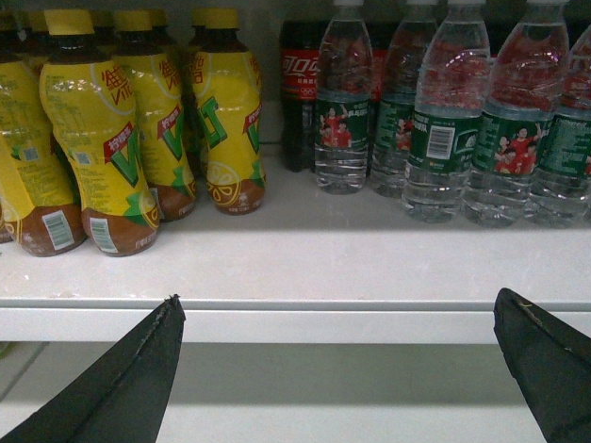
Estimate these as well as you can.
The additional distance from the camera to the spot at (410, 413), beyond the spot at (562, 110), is 6 in.
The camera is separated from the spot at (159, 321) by 3 in.
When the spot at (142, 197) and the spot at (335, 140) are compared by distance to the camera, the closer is the spot at (142, 197).
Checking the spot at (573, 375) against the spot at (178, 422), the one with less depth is the spot at (573, 375).
